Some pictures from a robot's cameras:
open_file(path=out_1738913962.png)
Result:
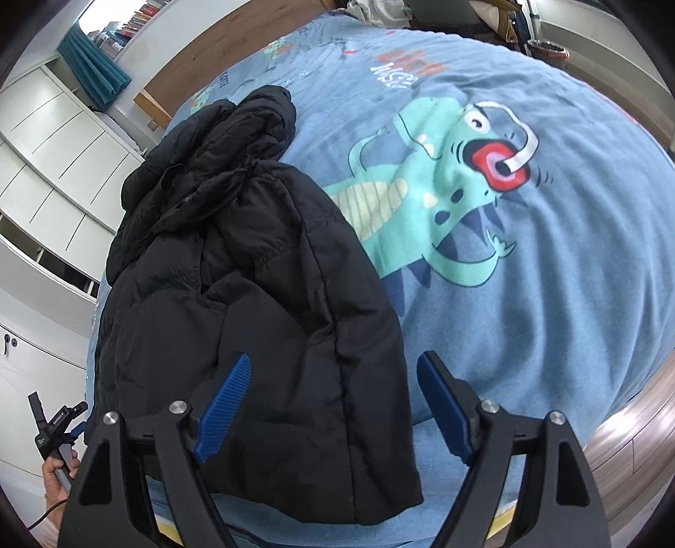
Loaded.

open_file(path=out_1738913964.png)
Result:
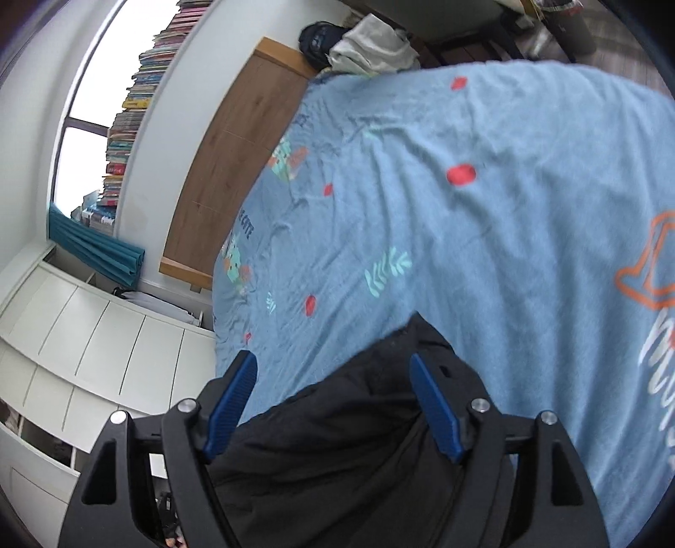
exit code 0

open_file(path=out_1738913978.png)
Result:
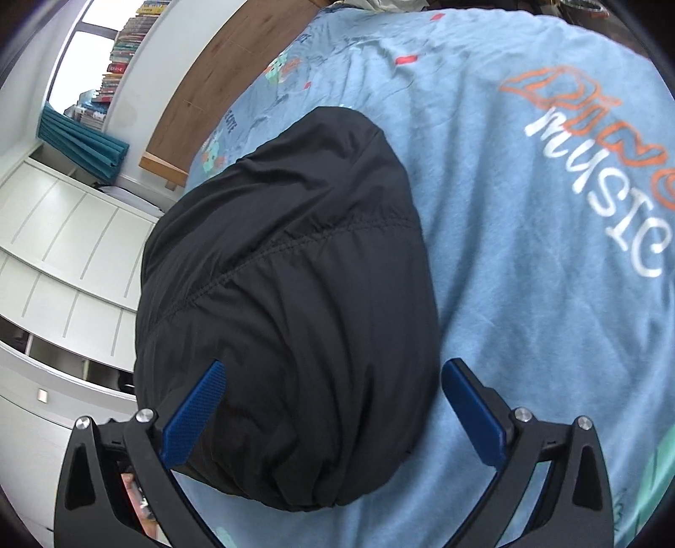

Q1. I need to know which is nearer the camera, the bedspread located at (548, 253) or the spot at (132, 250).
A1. bedspread located at (548, 253)

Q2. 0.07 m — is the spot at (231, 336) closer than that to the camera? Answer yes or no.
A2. no

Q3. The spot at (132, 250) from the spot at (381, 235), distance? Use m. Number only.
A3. 1.710

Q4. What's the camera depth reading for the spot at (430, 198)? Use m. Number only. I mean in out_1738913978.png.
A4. 0.185

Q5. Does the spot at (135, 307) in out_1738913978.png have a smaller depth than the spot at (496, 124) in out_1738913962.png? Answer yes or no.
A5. no

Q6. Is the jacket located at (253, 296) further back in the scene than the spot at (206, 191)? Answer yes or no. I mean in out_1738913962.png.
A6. no

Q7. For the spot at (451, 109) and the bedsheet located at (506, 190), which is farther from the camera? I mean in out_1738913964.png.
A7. spot at (451, 109)

